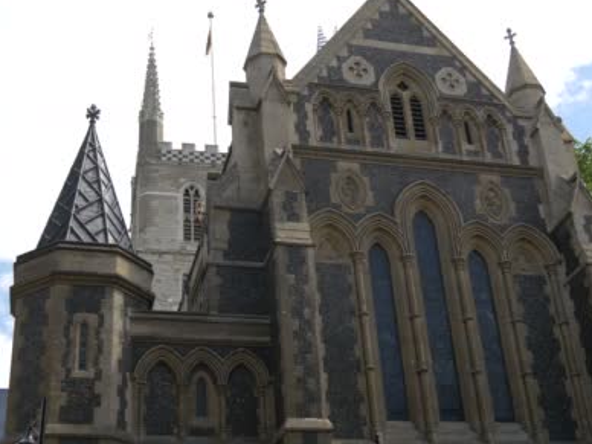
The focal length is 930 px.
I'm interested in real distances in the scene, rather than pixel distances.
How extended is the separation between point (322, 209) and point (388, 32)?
234 inches

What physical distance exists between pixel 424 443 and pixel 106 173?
8866 mm

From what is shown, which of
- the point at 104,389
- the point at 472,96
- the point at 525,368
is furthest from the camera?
the point at 472,96

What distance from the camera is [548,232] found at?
21.1 m

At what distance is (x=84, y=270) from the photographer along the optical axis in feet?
57.2

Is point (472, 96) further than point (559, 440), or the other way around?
point (472, 96)

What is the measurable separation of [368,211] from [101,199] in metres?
5.75

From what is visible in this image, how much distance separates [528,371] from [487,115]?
6.71 m

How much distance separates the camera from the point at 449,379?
750 inches

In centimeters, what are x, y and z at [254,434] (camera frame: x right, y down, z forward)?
(-78, 393, 1718)

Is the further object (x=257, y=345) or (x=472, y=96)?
(x=472, y=96)

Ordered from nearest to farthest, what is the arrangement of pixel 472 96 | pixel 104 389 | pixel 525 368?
pixel 104 389, pixel 525 368, pixel 472 96

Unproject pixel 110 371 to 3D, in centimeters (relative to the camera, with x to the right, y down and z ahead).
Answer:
(-331, 267, 1652)

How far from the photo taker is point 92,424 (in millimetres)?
15881

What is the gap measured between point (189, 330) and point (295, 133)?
5564 millimetres

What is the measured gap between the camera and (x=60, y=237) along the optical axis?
1802 cm

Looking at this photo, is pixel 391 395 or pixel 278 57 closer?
pixel 391 395

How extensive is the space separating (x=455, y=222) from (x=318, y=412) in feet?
20.4

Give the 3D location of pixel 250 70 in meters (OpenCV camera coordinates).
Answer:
(-1.08, -3.61, 22.14)

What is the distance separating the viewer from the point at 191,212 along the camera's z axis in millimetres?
53125

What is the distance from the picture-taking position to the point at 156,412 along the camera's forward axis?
1690 cm

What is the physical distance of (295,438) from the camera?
16033mm

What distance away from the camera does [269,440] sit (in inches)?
673
